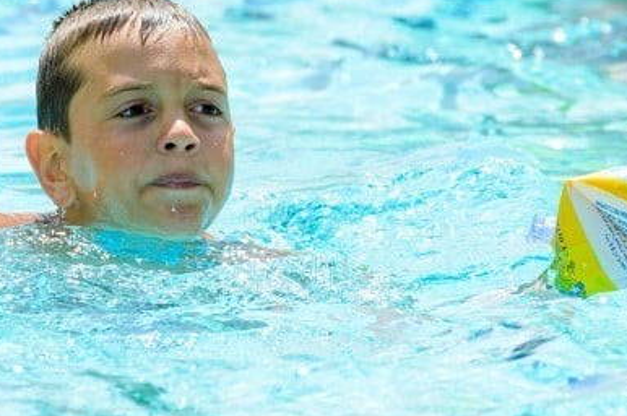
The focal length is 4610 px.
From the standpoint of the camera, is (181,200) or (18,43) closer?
(181,200)

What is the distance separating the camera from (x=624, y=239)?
27.3 ft

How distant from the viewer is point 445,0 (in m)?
14.9

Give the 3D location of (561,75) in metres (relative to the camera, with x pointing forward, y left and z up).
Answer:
(13.08, -0.70, 0.38)

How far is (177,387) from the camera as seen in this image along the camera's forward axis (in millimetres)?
7557

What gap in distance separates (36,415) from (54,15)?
723cm

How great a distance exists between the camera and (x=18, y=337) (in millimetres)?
8033

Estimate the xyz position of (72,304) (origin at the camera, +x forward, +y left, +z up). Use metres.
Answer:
(8.51, 0.45, -0.18)

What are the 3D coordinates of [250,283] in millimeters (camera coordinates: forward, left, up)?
(8871, 120, -145)

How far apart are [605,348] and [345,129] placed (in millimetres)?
4397

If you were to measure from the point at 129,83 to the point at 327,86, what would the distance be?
3.98m

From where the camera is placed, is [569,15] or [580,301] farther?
[569,15]

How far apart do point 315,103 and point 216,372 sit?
5.09 m

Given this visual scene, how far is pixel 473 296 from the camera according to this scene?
8.88 metres

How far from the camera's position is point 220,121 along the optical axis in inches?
363

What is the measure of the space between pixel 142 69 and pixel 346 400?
1.84 meters

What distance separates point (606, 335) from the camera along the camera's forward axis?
314 inches

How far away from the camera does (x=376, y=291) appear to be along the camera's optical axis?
8.89 metres

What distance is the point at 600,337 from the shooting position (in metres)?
7.97

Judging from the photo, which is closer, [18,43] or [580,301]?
[580,301]

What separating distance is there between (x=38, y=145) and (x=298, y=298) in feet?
3.47
